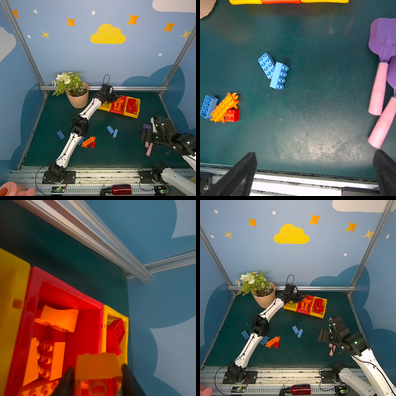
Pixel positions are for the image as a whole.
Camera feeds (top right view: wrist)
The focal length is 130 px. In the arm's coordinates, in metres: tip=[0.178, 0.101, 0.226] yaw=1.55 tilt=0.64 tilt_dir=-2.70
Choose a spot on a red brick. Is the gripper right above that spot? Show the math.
Red brick: pixel (231, 115)
Where the gripper would land: (336, 119)
Offset right in the picture: about -0.305 m
Offset up in the picture: about -0.001 m
Picture right, in the arm's axes = (cos(yaw), sin(yaw)) = (cos(1.55), sin(1.55)) = (0.021, 1.000)
Picture up, in the arm's axes = (-sin(yaw), cos(yaw)) = (-1.000, 0.021)
Move = offset right * picture right + offset up * picture up = -0.305 * (0.021, 1.000) + (-0.001) * (-1.000, 0.021) = (-0.005, -0.305) m
Target = tip + move = (0.178, 0.101) + (-0.005, -0.305) = (0.173, -0.204) m
Distance to move = sqrt((-0.005)^2 + (-0.305)^2) = 0.305 m
Lined up (within 0.02 m)? 0.305 >= 0.02, so no
